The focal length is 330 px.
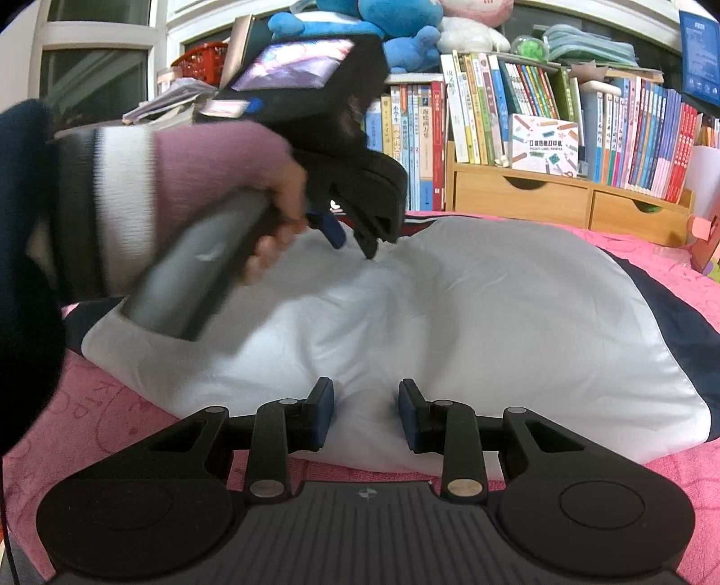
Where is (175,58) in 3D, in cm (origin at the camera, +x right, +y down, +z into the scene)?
(-51.8, -67.8, 60.2)

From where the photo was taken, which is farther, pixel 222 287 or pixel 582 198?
pixel 582 198

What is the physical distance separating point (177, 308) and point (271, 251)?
0.06 m

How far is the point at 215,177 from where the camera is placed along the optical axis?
12.1cm

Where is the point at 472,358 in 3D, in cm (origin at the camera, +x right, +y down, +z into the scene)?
(4.7, 2.1, 14.8)

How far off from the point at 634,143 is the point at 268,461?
2.184ft

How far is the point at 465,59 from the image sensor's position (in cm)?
43.8

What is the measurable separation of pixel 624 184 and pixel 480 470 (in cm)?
61.1

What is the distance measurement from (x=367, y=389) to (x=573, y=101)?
1.945 feet

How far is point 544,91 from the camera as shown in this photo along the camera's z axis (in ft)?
1.42

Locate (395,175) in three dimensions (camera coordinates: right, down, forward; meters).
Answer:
(0.015, -0.075, 0.177)

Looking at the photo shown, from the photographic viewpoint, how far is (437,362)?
0.494 feet

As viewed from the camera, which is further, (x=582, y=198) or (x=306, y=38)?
(x=582, y=198)

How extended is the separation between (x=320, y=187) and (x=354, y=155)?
3.2 cm

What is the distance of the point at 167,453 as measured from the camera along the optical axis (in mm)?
61

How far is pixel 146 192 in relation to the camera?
101 mm

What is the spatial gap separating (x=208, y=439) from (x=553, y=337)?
5.99 inches

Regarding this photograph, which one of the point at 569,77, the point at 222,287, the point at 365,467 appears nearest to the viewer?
the point at 365,467

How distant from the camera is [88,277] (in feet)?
0.31

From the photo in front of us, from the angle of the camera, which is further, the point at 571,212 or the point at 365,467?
the point at 571,212

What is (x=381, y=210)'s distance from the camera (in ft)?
0.68

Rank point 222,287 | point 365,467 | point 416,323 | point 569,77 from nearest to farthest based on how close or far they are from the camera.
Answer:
point 365,467 → point 222,287 → point 416,323 → point 569,77

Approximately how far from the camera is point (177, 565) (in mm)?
33
